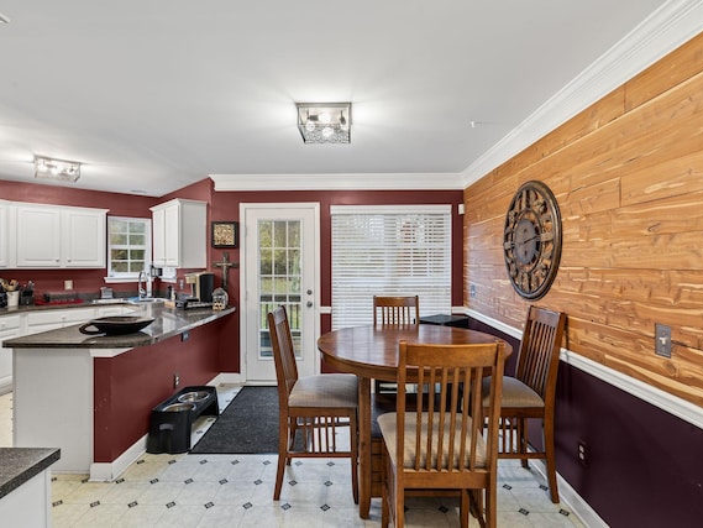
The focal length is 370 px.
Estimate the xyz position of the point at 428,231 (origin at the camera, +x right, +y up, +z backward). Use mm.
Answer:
(877, 368, -4227)

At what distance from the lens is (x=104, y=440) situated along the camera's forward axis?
2408 millimetres

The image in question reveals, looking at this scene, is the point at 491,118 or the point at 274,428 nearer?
the point at 491,118

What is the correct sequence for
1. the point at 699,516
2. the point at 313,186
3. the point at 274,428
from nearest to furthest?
the point at 699,516
the point at 274,428
the point at 313,186

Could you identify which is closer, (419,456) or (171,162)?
(419,456)

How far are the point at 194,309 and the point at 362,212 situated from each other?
6.91ft

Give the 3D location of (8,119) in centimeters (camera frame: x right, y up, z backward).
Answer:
(-241, 101, -261)

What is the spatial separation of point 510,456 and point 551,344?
716 millimetres

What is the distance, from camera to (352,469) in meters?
2.20

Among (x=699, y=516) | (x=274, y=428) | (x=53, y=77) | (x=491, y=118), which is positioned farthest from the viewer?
(x=274, y=428)

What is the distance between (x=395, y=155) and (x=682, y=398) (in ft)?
8.77

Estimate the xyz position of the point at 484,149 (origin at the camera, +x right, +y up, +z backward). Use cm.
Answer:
(117, 101, -324)

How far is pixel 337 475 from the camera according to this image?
2.49m

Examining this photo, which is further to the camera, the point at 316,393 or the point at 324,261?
the point at 324,261

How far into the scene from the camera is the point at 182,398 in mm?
3155

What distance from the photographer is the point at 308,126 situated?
2.43m

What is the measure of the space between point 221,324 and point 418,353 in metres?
3.26

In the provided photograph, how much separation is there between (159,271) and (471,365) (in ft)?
16.2

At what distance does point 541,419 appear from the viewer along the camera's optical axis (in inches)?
93.4

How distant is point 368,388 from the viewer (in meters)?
2.00

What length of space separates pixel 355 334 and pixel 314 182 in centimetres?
207

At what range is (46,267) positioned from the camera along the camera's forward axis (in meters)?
4.55

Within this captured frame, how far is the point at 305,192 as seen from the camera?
4243 millimetres
